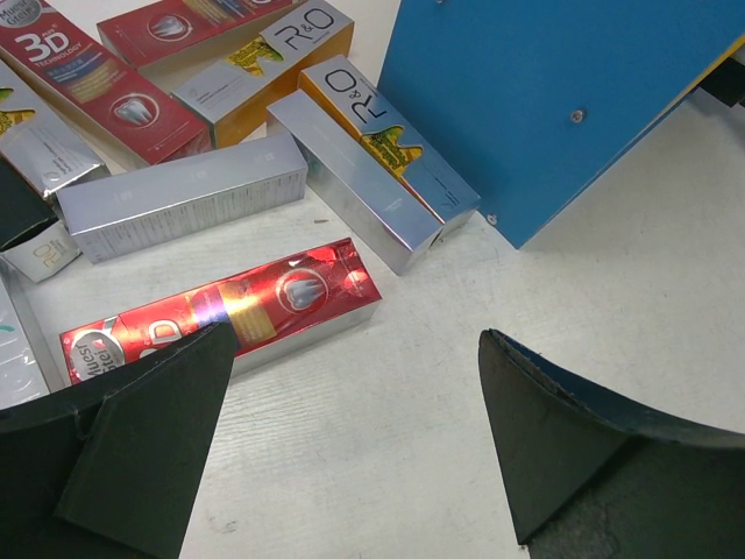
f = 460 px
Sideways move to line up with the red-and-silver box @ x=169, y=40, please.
Left 16.7 cm.
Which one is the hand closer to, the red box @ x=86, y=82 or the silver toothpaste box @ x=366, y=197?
The silver toothpaste box.
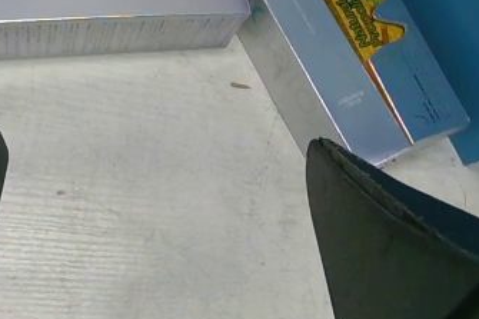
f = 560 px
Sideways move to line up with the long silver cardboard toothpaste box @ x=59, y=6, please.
Left 5.4 cm.
